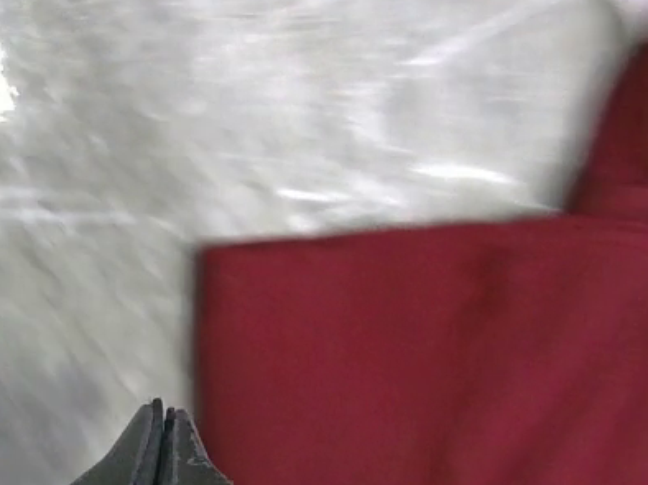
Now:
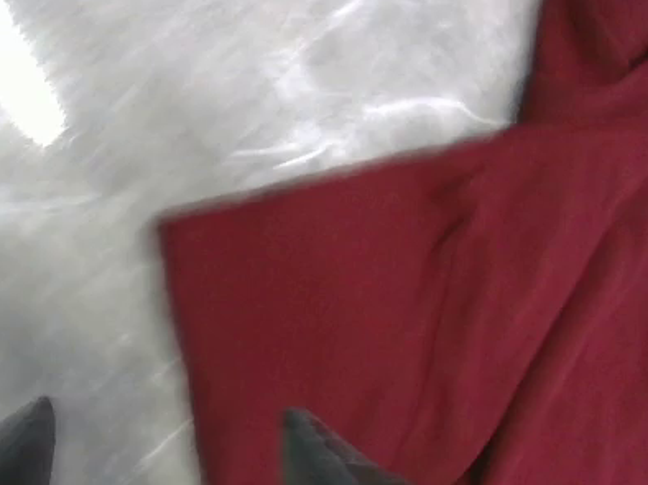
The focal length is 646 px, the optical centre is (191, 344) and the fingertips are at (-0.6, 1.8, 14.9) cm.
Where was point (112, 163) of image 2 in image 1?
[155, 181]
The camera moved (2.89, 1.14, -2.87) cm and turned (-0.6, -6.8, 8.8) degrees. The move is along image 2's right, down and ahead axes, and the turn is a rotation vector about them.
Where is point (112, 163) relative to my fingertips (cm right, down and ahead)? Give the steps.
Match in image 1: (155, 181)
Lens distortion: small
Corrected for the turn = (155, 181) rotated by (0.6, 6.8, -8.8) degrees = (206, 176)
Shift in x = 206 - 112 = 94 px
Pixels from centre = 206 - 191 = 15 px
Depth = (focal length · move right - pixels from centre · move ahead) / shift = (646 · 2.89 - 15 · (-2.87)) / 94 = (1866.94 - (-43.05)) / 94 = 1909.99 / 94 = 20.3 cm
Right of the camera = (x - centre x) · depth / focal length = (112 - 191) · 20.3 / 646 = -2.5 cm
Down from the camera = (y - centre y) · depth / focal length = (163 - 344) · 20.3 / 646 = -5.7 cm
From the fingertips = (right, down, depth) - fingertips = (-2.5, -5.7, 20.3) - (-0.6, 1.8, 14.9) = (-1.9, -7.5, 5.4) cm
Between the fingers? no
